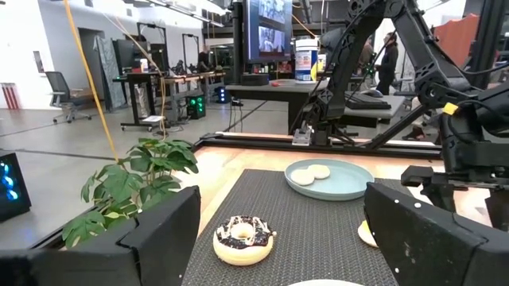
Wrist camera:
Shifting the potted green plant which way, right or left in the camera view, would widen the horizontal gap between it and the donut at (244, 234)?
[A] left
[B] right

A

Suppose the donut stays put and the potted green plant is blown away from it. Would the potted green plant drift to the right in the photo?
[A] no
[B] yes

A

